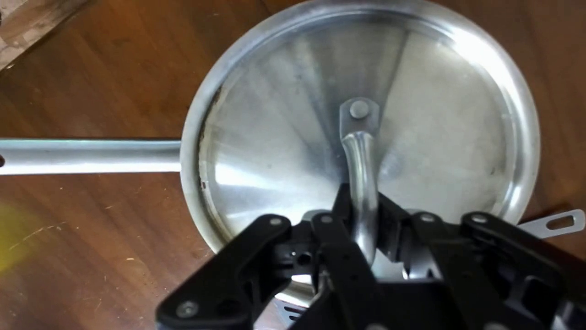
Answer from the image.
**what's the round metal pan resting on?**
a brown wooden surface

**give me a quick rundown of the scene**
A silver metal pan with a lid sits on a brown wooden surface, its long handle pointing left. A black gripper reaches in from the bottom edge around the lid's handle. Part of another metal handle with a slot in it shows at the right edge.

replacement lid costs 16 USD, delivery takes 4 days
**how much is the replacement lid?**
The replacement lid costs 16 USD.

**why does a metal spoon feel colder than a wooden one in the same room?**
Metal conducts heat away from your hand faster than wood does.

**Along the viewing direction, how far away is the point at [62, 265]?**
35.7 cm

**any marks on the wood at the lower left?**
Yes, there are a few light scratches and scuffs on it.

